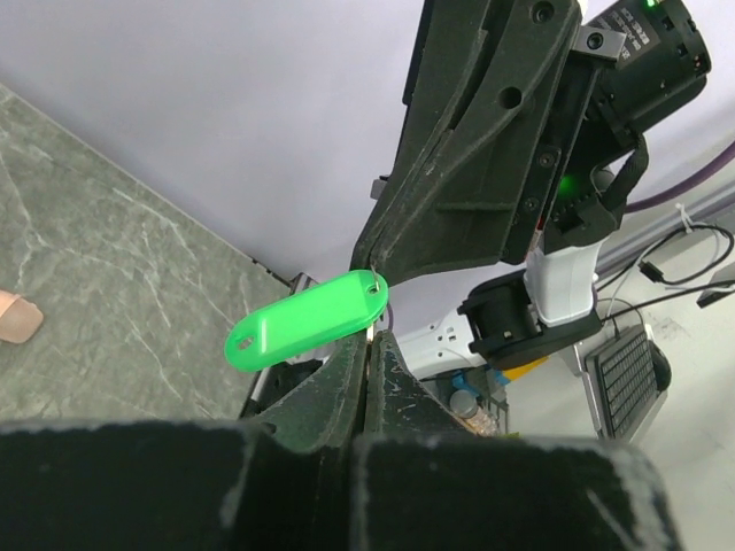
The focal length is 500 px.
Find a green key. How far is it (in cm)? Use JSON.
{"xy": [308, 320], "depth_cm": 13.4}
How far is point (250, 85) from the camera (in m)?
0.68
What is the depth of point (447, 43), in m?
0.18
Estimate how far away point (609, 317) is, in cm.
81.7
